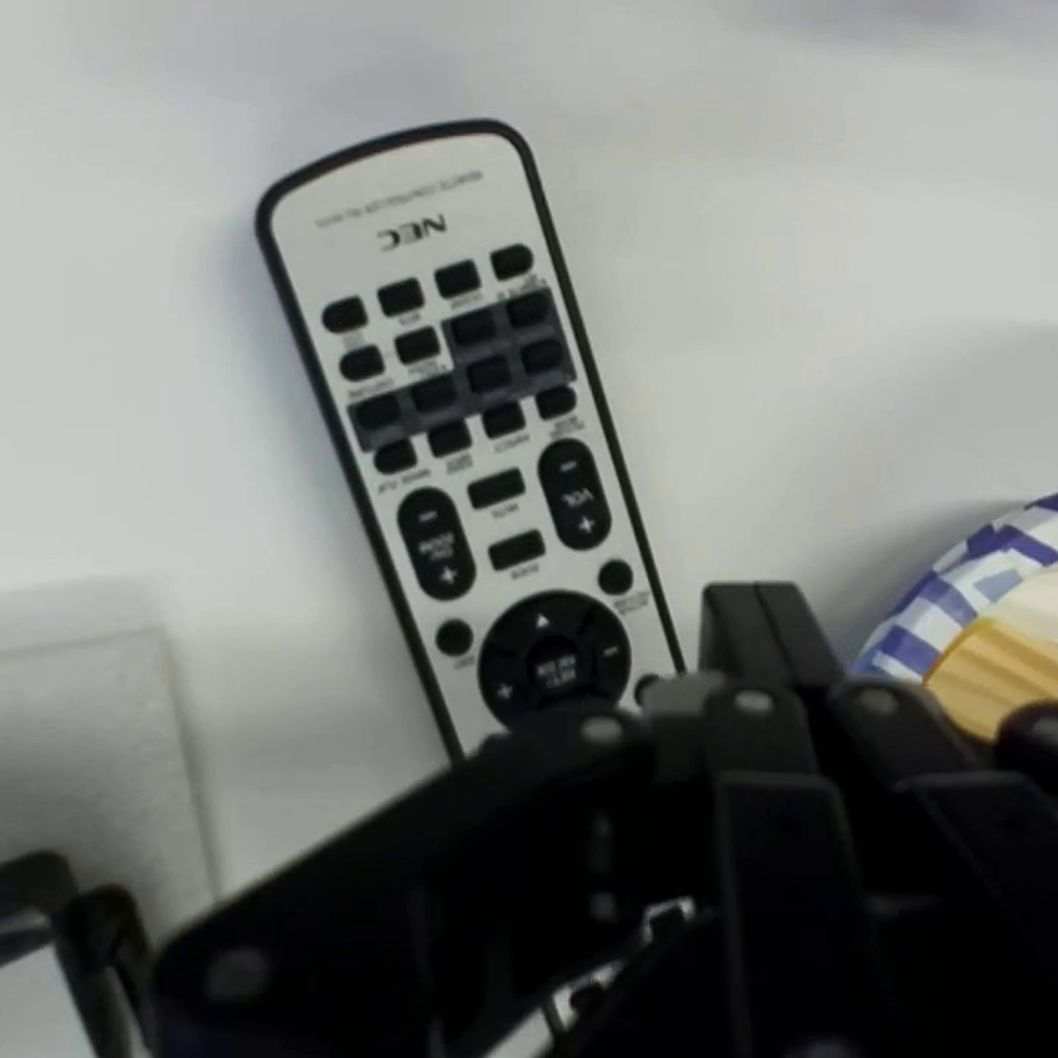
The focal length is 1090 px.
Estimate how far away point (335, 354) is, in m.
0.20
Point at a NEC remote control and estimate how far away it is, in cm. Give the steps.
Location: (407, 238)
Edge pixels: (345, 471), (601, 392)
Size in the image = sqrt((601 - 345)^2 + (471 - 392)^2) = 268 px
True size ≈ 5.1 cm
Depth = focal length * true size / size in the image = 1090 * 5.1 / 268 = 20.7 cm
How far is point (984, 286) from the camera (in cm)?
24.2
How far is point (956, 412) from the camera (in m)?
0.25
